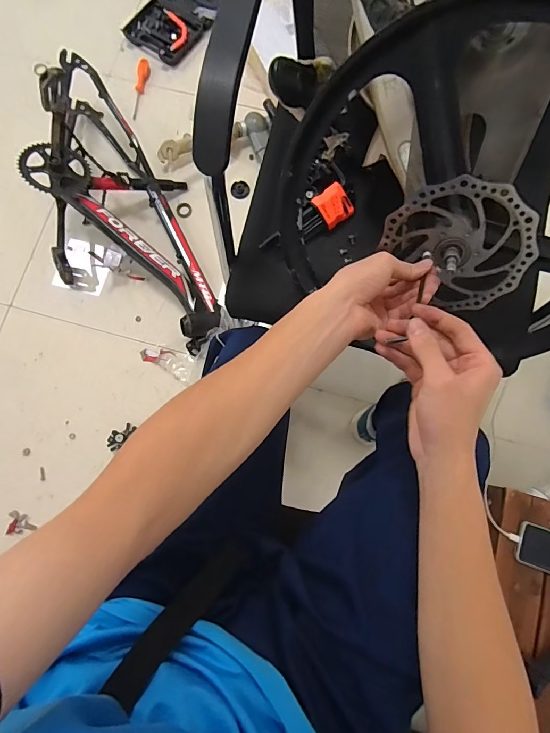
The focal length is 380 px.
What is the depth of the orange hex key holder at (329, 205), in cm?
60.5
